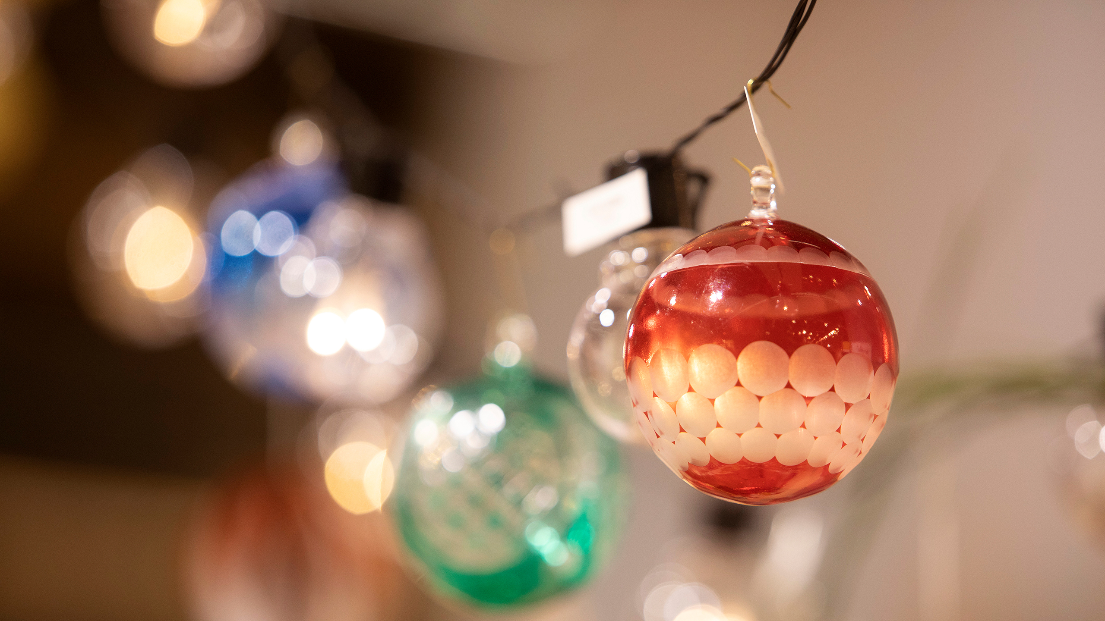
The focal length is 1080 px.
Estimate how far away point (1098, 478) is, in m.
0.353
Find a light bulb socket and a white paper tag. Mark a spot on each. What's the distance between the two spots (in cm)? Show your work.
Light bulb socket: at (665, 186), depth ≈ 27.4 cm
White paper tag: at (606, 212), depth ≈ 28.1 cm
Gap across the image ≈ 1.6 cm
Depth gap = 28.1 - 27.4 = 0.7 cm
Straight-line distance = sqrt(gap across the image^2 + depth gap^2) = sqrt(1.6^2 + 0.7^2) = 1.7 cm
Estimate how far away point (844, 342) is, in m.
0.208
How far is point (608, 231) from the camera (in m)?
0.279
